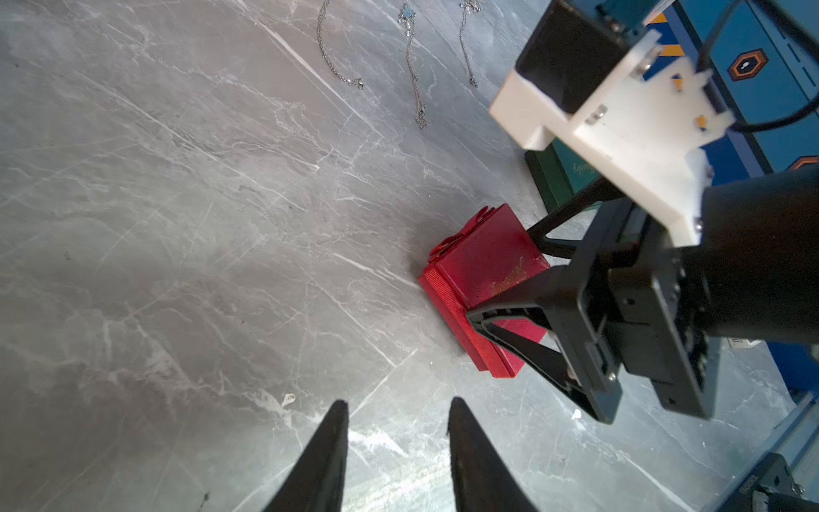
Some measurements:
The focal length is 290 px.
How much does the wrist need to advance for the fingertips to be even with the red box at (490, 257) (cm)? Estimated 11.5 centimetres.
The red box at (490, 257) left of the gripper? no
